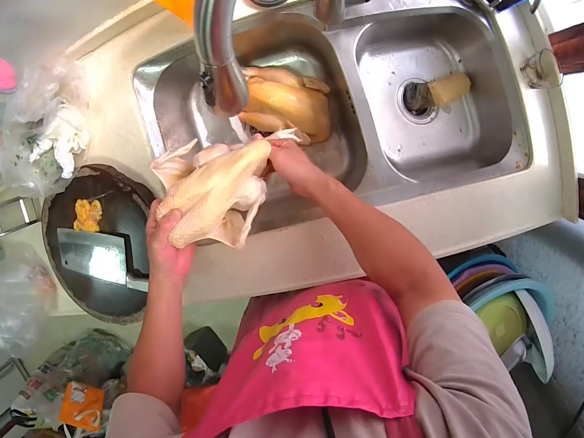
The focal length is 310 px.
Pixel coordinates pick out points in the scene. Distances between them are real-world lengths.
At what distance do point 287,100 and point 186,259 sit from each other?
1.253 feet

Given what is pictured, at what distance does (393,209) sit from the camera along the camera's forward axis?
52.3cm

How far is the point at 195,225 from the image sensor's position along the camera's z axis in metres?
0.414

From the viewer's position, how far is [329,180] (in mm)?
466

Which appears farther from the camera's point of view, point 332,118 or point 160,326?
point 332,118

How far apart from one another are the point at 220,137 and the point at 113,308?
50.3 cm

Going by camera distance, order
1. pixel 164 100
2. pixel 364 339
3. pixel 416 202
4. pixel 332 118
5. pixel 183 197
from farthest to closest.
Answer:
1. pixel 332 118
2. pixel 164 100
3. pixel 416 202
4. pixel 183 197
5. pixel 364 339

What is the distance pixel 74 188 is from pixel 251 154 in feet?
1.318

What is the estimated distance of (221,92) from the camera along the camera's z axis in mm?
255

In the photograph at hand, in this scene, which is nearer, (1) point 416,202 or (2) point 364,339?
(2) point 364,339

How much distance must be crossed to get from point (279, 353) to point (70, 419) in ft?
5.508

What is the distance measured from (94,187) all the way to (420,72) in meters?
0.798

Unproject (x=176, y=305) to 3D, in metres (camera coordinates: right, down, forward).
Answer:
(-0.178, 0.137, 0.443)

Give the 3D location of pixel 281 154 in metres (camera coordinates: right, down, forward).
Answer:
(-0.014, -0.100, 0.472)

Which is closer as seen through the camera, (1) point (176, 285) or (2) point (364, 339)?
(2) point (364, 339)

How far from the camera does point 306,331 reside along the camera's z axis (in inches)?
13.85

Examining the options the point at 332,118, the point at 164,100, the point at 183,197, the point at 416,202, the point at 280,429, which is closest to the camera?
the point at 280,429

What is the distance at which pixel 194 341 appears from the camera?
4.885 feet

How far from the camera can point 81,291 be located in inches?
23.36

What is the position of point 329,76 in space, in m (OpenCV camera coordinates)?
(0.098, -0.324, 0.648)

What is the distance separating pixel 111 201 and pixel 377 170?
52.0 cm

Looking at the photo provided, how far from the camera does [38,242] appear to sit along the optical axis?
0.667m

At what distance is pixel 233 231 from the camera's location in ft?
1.561
